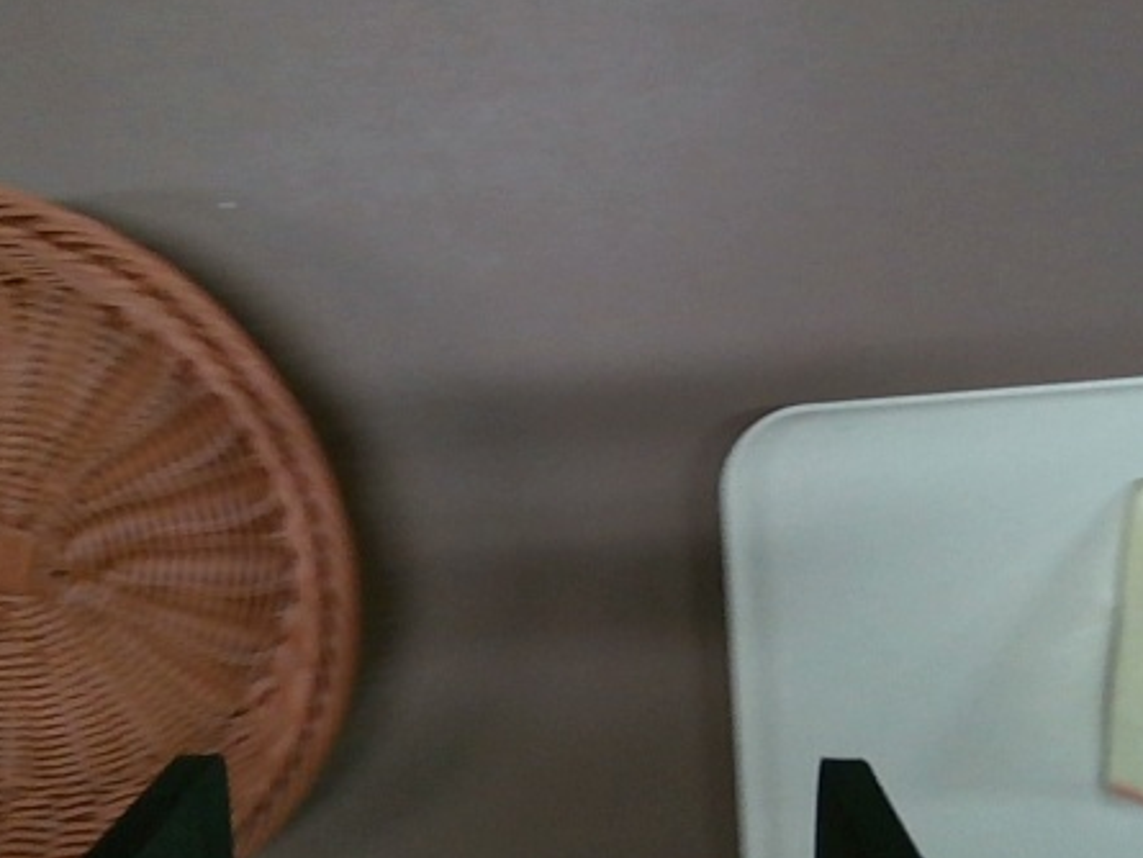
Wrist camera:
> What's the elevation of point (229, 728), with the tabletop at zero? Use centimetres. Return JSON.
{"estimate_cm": 2.0}
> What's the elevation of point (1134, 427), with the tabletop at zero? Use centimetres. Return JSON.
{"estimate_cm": 0.0}
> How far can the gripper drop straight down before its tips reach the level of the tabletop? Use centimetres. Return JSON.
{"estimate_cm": 24.7}
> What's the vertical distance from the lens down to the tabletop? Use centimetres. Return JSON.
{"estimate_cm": 39.6}
